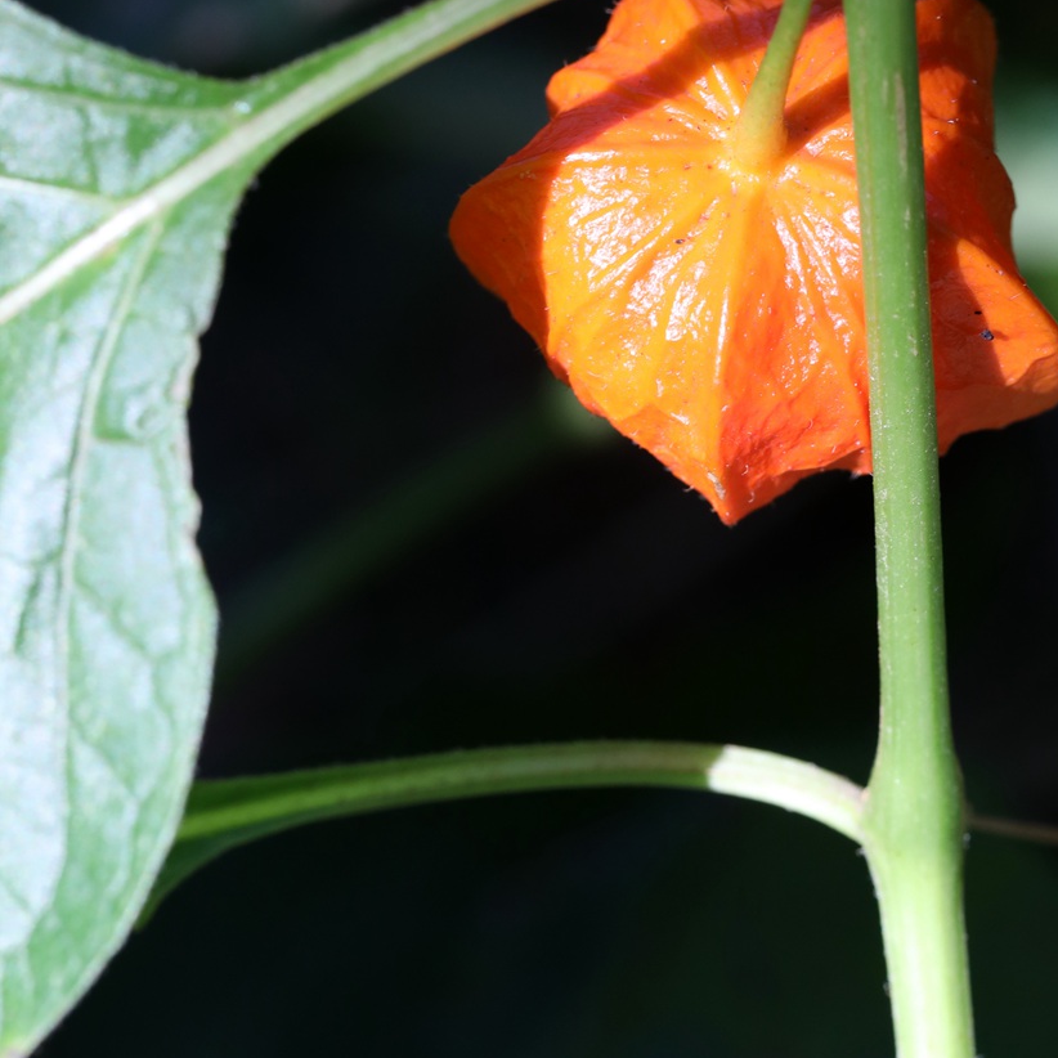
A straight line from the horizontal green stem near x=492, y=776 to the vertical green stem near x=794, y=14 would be 2.6 inches long.
